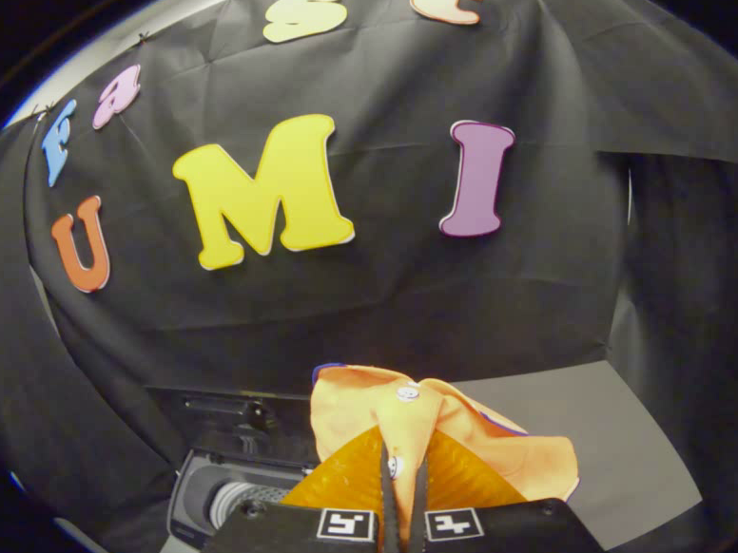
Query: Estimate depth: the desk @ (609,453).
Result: 32.4 cm.
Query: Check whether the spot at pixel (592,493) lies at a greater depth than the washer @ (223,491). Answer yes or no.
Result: No.
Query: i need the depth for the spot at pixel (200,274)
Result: 64.0 cm.
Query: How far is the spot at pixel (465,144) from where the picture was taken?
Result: 52.4 cm.
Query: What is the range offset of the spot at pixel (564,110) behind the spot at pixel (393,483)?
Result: 37.1 cm.
